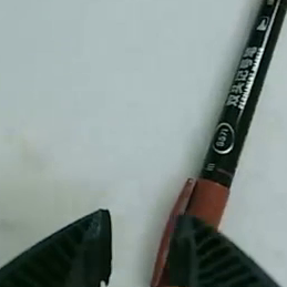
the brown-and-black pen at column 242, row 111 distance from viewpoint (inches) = 6.9
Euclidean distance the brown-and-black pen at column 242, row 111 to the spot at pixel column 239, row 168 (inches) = 0.8
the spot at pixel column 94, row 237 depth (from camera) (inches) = 4.9
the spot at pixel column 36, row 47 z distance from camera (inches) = 7.2
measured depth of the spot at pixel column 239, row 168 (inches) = 7.0
